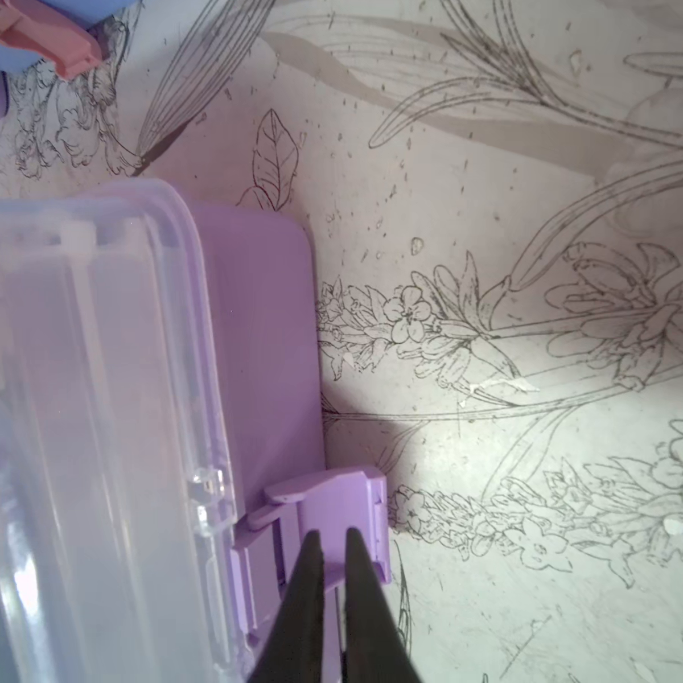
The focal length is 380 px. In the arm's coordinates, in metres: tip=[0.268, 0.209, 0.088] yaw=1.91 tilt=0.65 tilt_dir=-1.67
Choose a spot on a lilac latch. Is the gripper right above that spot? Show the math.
Lilac latch: pixel (325, 508)
Going straight down, the gripper lands at: (443, 431)
Gap right in the picture ≈ -0.030 m
Gap up in the picture ≈ -0.023 m
Picture right, in the arm's axes = (cos(yaw), sin(yaw)) = (cos(1.91), sin(1.91)) = (-0.333, 0.943)
Picture up, in the arm's axes = (-sin(yaw), cos(yaw)) = (-0.943, -0.333)
Move = gap right * picture right + gap up * picture up = -0.030 * (-0.333, 0.943) + (-0.023) * (-0.943, -0.333) = (0.032, -0.021) m
Goal = tip + move = (0.268, 0.209) + (0.032, -0.021) = (0.300, 0.188) m
Length of the move = sqrt(0.032^2 + (-0.021)^2) = 0.038 m
Lined up (within 0.02 m)? 0.038 >= 0.02, so no
